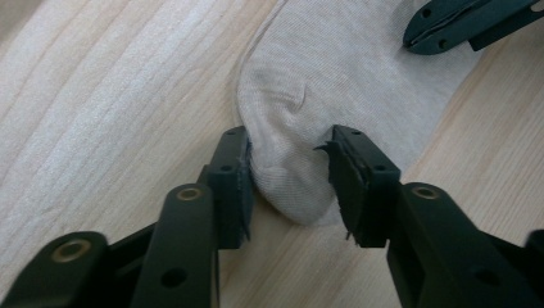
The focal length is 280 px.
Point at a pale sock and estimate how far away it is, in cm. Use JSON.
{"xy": [334, 71], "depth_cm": 10.0}
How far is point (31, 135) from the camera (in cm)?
9.8
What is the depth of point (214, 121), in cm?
10.9
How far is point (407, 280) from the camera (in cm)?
6.6
